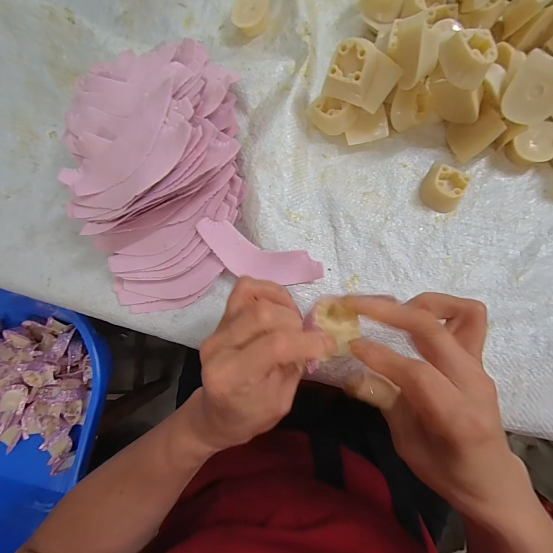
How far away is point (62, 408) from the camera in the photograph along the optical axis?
0.460 meters

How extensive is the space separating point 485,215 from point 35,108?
473 mm

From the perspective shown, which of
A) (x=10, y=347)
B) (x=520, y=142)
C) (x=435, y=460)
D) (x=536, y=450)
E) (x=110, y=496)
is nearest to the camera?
(x=435, y=460)

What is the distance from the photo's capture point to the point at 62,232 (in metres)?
0.279

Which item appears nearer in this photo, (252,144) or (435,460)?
(435,460)

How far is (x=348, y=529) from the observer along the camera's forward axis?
23.5 cm

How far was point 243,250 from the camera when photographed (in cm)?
25.3

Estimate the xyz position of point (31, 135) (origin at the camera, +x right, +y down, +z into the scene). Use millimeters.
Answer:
(-262, -151, 301)

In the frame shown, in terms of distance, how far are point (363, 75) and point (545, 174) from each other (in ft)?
0.650

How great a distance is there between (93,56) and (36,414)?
0.548 meters

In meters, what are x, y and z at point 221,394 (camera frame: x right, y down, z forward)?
(-0.030, 0.064, 0.153)

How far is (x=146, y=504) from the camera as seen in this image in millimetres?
205

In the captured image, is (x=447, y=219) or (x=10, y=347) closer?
(x=447, y=219)

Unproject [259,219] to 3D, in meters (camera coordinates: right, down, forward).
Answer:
(-0.016, -0.052, 0.259)

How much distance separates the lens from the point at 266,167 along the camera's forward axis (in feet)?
0.858

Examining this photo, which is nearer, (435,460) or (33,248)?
(435,460)

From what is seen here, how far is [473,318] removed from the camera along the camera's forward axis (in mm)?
159

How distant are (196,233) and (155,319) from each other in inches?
3.62

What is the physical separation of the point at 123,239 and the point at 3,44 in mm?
240

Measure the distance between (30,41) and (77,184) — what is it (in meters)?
0.188

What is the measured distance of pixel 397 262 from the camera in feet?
0.863

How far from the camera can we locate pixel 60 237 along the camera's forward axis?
27.8 cm

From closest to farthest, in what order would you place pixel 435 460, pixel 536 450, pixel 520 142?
pixel 435 460 → pixel 520 142 → pixel 536 450
